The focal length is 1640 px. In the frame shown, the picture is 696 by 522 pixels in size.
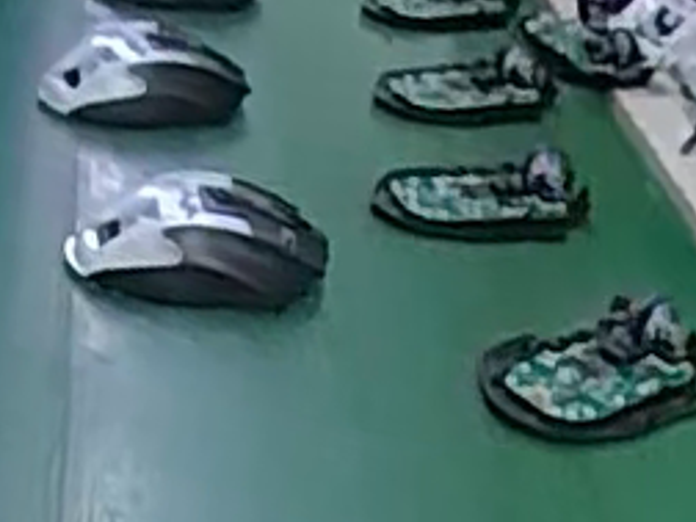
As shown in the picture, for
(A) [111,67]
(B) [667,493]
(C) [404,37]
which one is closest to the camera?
(B) [667,493]

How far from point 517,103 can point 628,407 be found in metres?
0.324

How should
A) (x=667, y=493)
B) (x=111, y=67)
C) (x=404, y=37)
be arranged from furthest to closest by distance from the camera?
(x=404, y=37), (x=111, y=67), (x=667, y=493)

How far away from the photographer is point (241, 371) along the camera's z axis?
2.312 feet

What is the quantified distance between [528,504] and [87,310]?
0.696ft

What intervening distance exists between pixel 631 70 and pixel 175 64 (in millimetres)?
339

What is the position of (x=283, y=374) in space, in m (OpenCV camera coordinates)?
(-0.028, 0.048, 0.707)

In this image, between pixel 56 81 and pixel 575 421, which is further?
pixel 56 81

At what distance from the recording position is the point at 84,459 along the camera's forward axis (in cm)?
63.3

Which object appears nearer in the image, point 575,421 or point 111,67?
point 575,421

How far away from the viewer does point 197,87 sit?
0.911 meters

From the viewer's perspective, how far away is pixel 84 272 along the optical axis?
2.430 ft

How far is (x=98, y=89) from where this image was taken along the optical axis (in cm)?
89.1

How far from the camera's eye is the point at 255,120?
94.8 centimetres

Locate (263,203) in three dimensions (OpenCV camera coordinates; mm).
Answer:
(-39, -27, 761)

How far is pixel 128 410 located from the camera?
669 mm

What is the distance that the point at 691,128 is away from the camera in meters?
1.039

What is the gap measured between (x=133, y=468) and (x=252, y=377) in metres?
0.082

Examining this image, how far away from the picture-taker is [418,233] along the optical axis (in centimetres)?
84.7

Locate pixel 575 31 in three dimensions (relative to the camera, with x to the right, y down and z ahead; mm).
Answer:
(155, -156, 1116)

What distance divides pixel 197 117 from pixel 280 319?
0.217 metres

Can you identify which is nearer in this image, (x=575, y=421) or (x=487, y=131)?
(x=575, y=421)

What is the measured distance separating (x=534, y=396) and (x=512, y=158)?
223 mm
